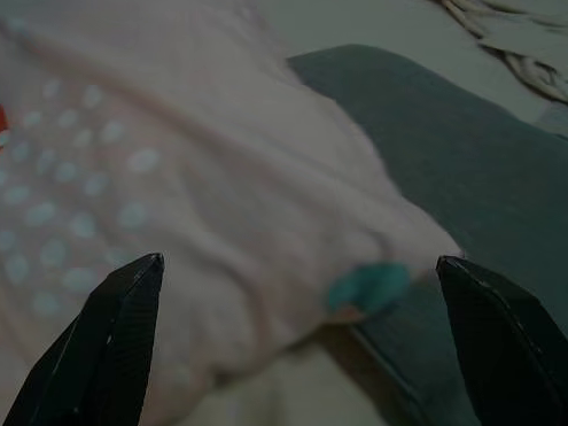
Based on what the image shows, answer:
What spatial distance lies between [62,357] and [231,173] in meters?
0.153

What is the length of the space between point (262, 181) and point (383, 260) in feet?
0.209

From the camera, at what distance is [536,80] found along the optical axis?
66.6 cm

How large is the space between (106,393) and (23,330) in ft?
0.668

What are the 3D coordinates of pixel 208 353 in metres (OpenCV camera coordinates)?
(-0.037, 0.068, 0.227)

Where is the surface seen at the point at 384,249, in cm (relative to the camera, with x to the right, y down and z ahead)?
(4.3, 1.6, 20.2)

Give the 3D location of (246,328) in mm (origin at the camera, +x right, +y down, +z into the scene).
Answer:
(-18, 55, 222)

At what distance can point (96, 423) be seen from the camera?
70 millimetres

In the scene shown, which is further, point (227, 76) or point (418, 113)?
point (418, 113)

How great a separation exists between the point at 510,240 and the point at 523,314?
23.3 cm

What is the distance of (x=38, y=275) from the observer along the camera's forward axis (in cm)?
24.1

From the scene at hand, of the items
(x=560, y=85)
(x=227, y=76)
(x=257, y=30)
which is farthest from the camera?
(x=560, y=85)

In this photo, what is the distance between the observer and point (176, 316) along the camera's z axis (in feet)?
0.727

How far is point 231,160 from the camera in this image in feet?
0.725

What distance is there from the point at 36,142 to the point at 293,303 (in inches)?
6.97

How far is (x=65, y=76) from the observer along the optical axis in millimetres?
277

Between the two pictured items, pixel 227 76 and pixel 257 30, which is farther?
pixel 257 30

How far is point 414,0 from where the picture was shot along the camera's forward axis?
0.821 metres

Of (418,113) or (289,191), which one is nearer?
(289,191)

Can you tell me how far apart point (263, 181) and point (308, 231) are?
31 mm

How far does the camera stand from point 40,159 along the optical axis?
260mm

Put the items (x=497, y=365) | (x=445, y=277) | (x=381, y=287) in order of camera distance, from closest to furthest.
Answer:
(x=497, y=365)
(x=445, y=277)
(x=381, y=287)

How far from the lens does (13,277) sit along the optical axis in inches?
9.65
